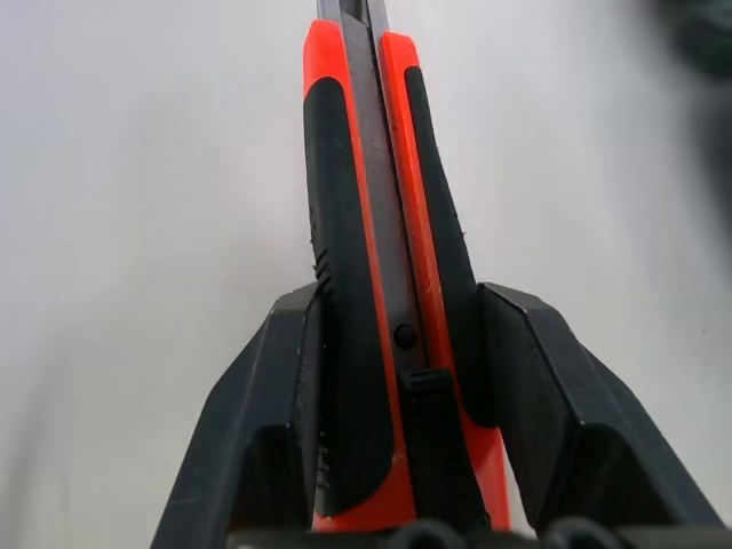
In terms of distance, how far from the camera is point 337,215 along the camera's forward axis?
0.309ft

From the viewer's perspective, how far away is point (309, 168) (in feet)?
0.329

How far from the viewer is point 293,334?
0.072m

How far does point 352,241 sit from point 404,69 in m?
0.048

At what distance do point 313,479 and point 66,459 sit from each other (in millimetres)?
78

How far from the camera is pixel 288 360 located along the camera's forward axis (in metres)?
0.067

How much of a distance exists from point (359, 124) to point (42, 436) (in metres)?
0.111

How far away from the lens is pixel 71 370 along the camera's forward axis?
11.8 cm

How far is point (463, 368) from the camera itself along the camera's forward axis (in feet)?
0.283

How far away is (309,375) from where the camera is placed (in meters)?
0.072

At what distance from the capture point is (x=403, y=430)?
0.264 ft

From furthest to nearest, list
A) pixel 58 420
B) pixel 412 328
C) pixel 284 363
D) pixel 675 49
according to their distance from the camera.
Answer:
pixel 675 49
pixel 58 420
pixel 412 328
pixel 284 363

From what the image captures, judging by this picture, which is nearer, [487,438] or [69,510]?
[487,438]

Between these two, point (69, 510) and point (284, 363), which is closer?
point (284, 363)

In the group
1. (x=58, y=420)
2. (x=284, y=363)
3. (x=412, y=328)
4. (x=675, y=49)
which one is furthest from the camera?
(x=675, y=49)

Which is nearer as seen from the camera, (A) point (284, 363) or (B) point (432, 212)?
(A) point (284, 363)

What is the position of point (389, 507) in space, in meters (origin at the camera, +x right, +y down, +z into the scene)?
(0.004, 0.039, 0.075)

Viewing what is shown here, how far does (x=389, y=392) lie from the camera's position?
8.2 cm

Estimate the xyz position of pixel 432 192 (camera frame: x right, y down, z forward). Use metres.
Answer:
(0.015, -0.019, 0.099)

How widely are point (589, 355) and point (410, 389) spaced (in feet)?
0.101

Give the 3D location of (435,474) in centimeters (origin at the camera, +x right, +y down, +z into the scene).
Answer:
(1.2, 3.5, 7.9)

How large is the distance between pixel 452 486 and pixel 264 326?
0.043 metres
